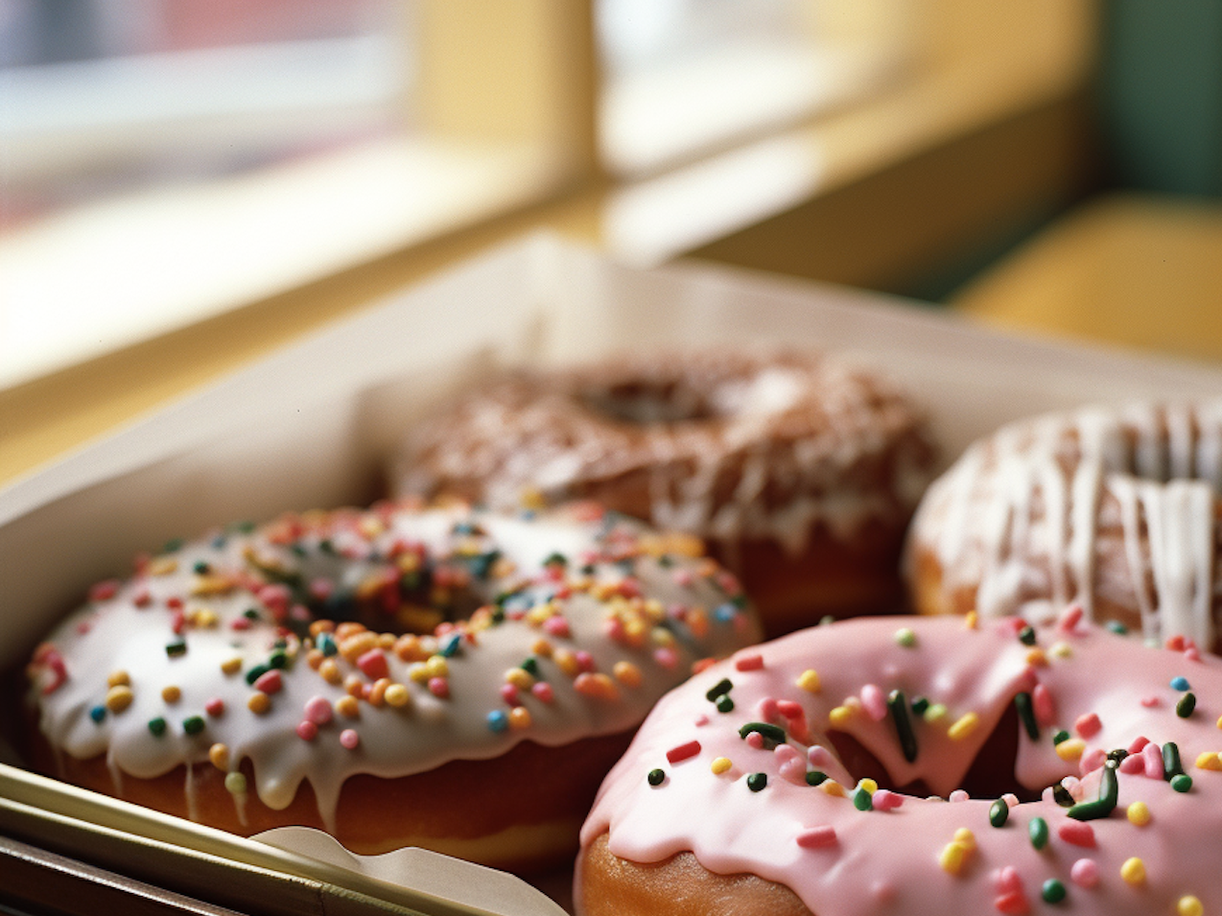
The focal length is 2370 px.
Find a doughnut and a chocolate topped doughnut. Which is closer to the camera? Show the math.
Doughnut: pixel (984, 824), depth ≈ 29.2 cm
Chocolate topped doughnut: pixel (705, 463), depth ≈ 41.1 cm
Comparison: 29.2 < 41.1
Answer: doughnut
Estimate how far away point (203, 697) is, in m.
0.33
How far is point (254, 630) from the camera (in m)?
0.35
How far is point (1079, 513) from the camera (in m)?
0.38
